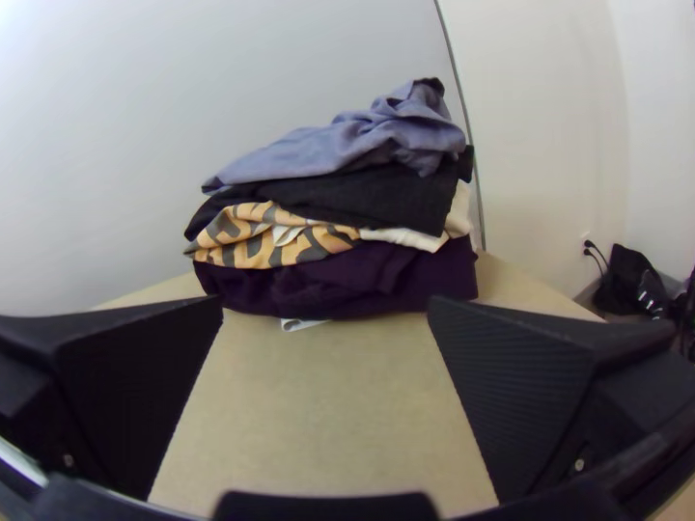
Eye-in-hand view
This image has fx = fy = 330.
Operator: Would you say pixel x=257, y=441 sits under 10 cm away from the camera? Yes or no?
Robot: no
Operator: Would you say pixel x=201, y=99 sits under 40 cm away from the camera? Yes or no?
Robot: no
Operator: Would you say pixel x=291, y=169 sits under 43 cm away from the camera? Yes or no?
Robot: yes
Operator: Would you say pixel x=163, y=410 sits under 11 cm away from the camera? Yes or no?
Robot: yes
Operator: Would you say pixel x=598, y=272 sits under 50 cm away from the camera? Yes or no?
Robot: no
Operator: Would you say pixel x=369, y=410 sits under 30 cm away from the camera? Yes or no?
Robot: yes
